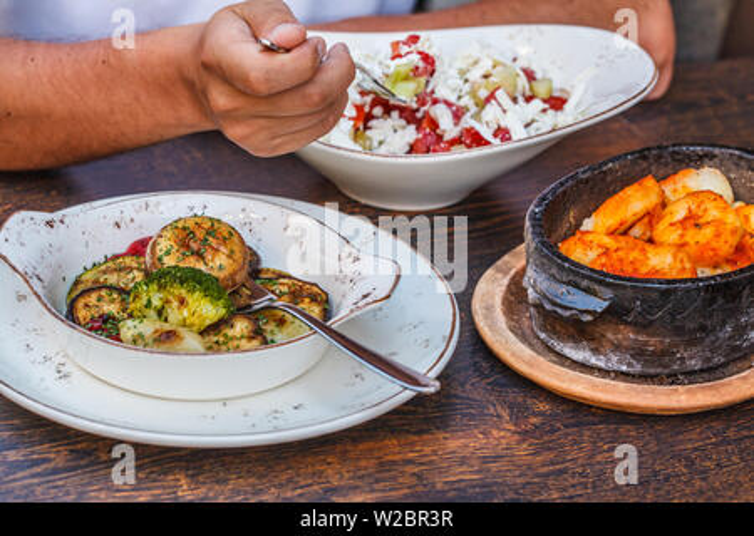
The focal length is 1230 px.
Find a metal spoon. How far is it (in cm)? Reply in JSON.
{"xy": [344, 342], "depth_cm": 74.7}
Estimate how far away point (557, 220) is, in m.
0.853
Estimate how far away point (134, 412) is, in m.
0.746
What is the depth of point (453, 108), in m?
1.046
